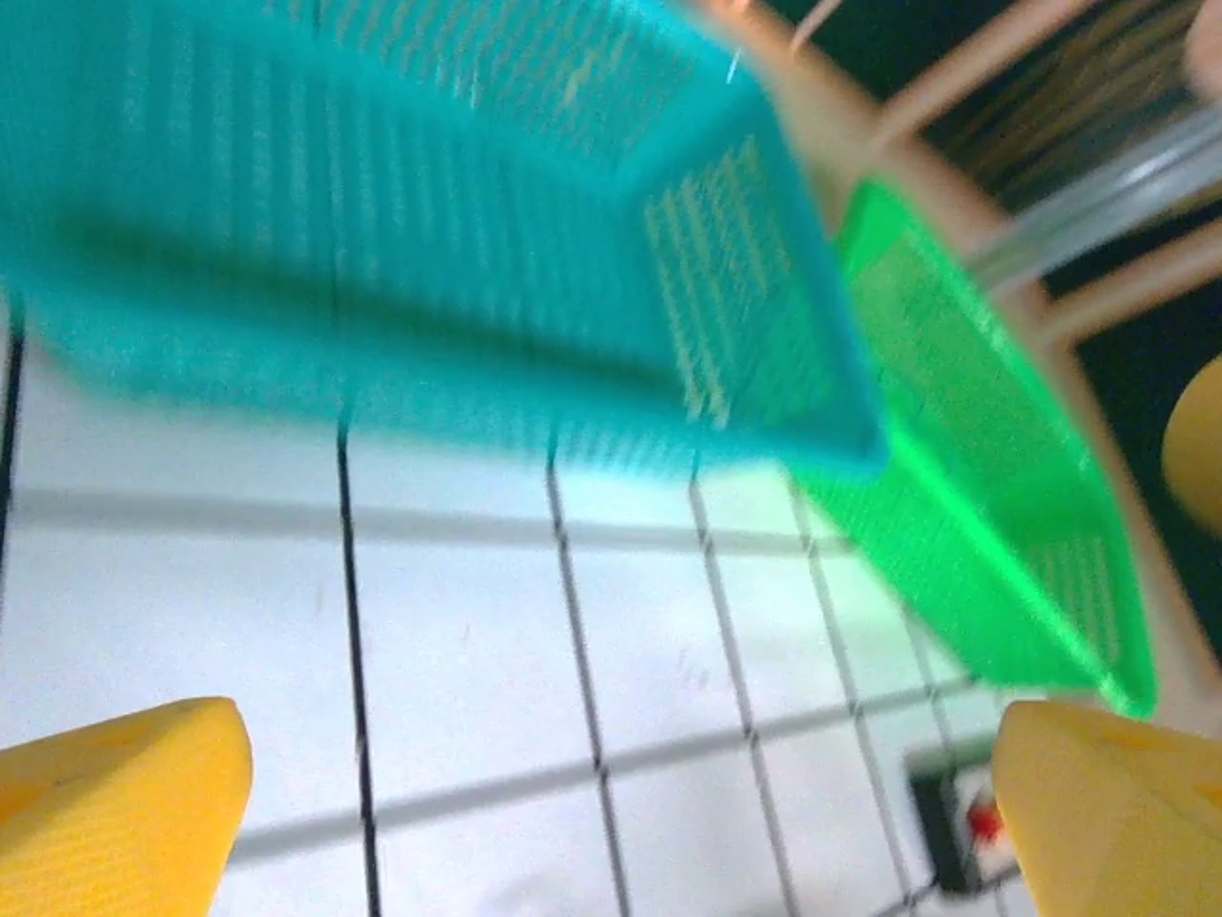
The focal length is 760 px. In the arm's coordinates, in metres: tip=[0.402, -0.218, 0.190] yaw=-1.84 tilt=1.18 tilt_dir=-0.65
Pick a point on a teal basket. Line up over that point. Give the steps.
Teal basket: at (506, 224)
Going straight down, the gripper lands at: (184, 847)
Gap right in the image ~ 0.069 m
Gap up in the image ~ 0.294 m
Image right, in the arm's axes = (cos(yaw), sin(yaw)) = (cos(-1.84), sin(-1.84)) = (-0.266, -0.964)
Image up, in the arm's axes = (-sin(yaw), cos(yaw)) = (0.964, -0.266)
Move = gap right * image right + gap up * image up = 0.069 * (-0.266, -0.964) + 0.294 * (0.964, -0.266) = (0.265, -0.145) m
Target = tip + move = (0.402, -0.218) + (0.265, -0.145) = (0.667, -0.363) m
Distance to move = sqrt(0.265**2 + (-0.145)**2) = 0.302 m
Already lined up (within 0.02 m)? 0.302 >= 0.02, so no
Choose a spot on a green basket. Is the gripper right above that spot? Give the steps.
Green basket: at (951, 543)
Going straight down, the gripper lands at: (184, 847)
Gap right in the image ~ 0.343 m
Gap up in the image ~ 0.174 m
Image right, in the arm's axes = (cos(yaw), sin(yaw)) = (cos(-1.84), sin(-1.84)) = (-0.266, -0.964)
Image up, in the arm's axes = (-sin(yaw), cos(yaw)) = (0.964, -0.266)
Move = gap right * image right + gap up * image up = 0.343 * (-0.266, -0.964) + 0.174 * (0.964, -0.266) = (0.076, -0.377) m
Target = tip + move = (0.402, -0.218) + (0.076, -0.377) = (0.478, -0.595) m
Distance to move = sqrt(0.076**2 + (-0.377)**2) = 0.385 m
Lined up (within 0.02 m)? 0.385 >= 0.02, so no
